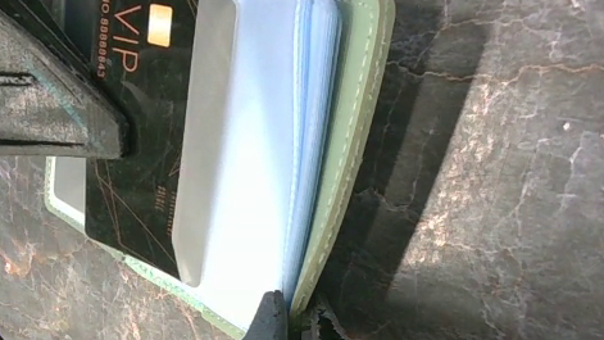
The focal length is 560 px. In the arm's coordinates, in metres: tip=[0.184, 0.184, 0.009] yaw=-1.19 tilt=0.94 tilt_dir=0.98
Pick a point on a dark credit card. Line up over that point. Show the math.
Dark credit card: at (145, 14)
Spot straight below the gripper: (312, 298)
Error right in the image ≈ -0.054 m
Error up in the image ≈ 0.081 m
Image right, in the arm's axes = (cos(yaw), sin(yaw)) = (cos(-1.19), sin(-1.19)) = (0.372, -0.928)
Image up, in the arm's axes = (-sin(yaw), cos(yaw)) = (0.928, 0.372)
Move = error right × image right + error up × image up = -0.054 × (0.372, -0.928) + 0.081 × (0.928, 0.372) = (0.055, 0.080) m
Target = tip + move = (0.184, 0.184) + (0.055, 0.080) = (0.239, 0.264) m
Length of the move = √(0.055² + 0.080²) = 0.097 m
Lined up before the move (within 0.02 m)? 0.097 ≥ 0.02, so no
